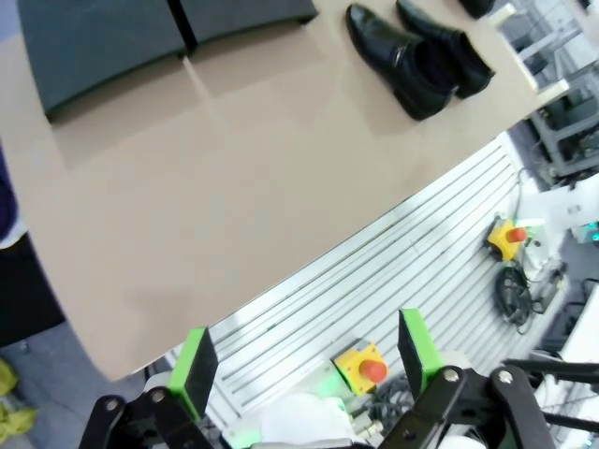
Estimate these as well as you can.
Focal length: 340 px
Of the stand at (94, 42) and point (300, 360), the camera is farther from point (300, 360).
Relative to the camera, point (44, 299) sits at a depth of seventy-six centimetres.
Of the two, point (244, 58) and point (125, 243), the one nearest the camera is point (125, 243).
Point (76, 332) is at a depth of thirty-six centimetres.
